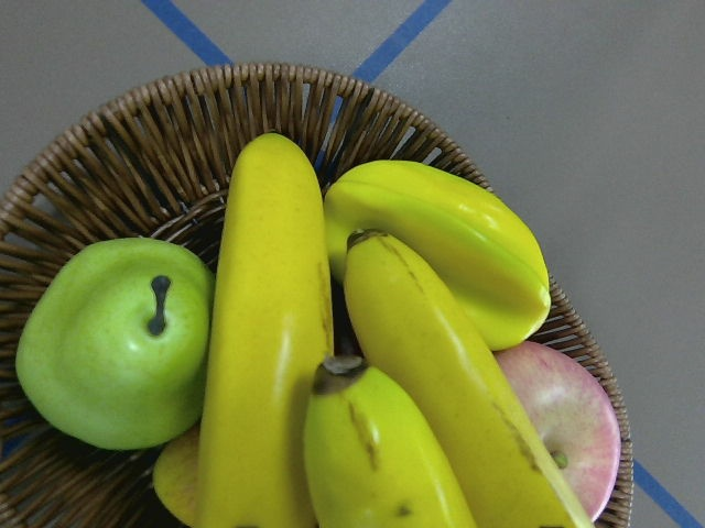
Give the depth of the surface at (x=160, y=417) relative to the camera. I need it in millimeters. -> 159 millimeters.
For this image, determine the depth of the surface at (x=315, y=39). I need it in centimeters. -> 25.4 centimeters.
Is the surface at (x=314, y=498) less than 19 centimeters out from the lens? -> Yes.
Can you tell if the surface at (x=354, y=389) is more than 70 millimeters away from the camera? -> Yes.
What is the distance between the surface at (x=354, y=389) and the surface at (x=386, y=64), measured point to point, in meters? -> 0.192 meters.
